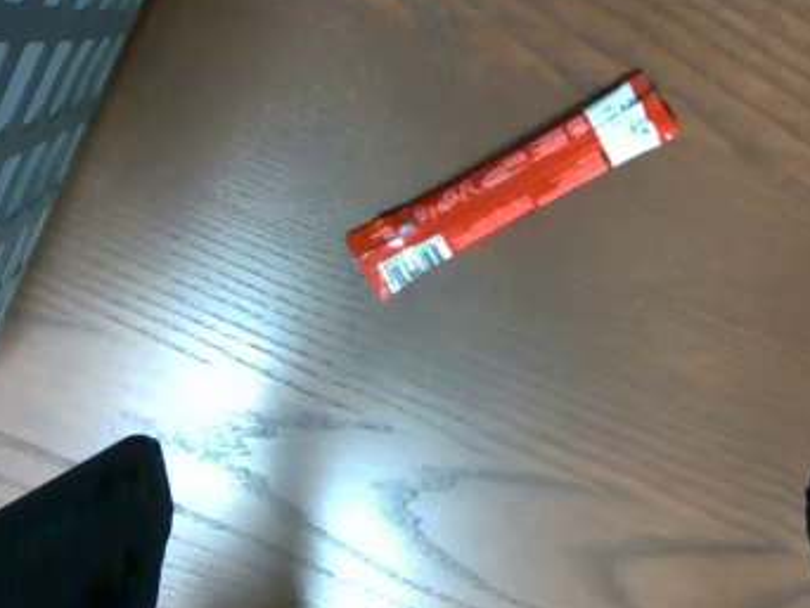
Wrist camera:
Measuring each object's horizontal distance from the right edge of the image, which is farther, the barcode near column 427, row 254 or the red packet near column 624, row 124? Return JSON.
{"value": "the barcode"}
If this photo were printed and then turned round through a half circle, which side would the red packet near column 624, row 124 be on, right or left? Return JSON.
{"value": "left"}
